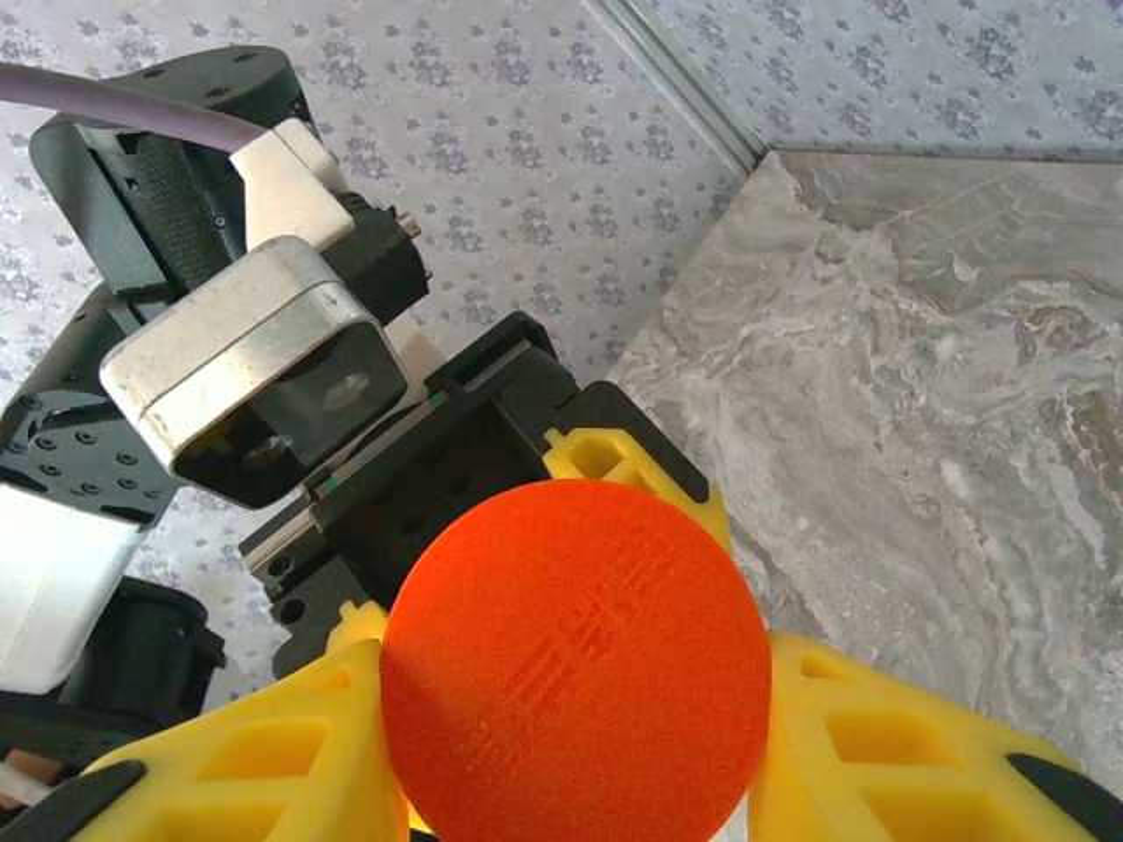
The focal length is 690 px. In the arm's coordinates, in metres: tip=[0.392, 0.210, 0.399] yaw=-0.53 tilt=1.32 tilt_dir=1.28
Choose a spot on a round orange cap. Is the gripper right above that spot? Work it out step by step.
Round orange cap: pixel (576, 658)
Going straight down, the gripper lands at: (571, 681)
Error right in the picture ~ 0.012 m
Error up in the picture ~ -0.005 m (measured parallel to the ground, though from here the point appears above the landing spot)
Picture right, in the arm's axes = (cos(yaw), sin(yaw)) = (cos(-0.53), sin(-0.53)) = (0.863, -0.506)
Picture up, in the arm's axes = (-sin(yaw), cos(yaw)) = (0.506, 0.863)
Move = error right * picture right + error up * picture up = 0.012 * (0.863, -0.506) + (-0.005) * (0.506, 0.863) = (0.008, -0.010) m
New position = tip + move = (0.392, 0.210) + (0.008, -0.010) = (0.400, 0.200) m
Length of the move = sqrt(0.008**2 + (-0.010)**2) = 0.013 m
Lined up (within 0.02 m)? 0.013 < 0.02, so yes
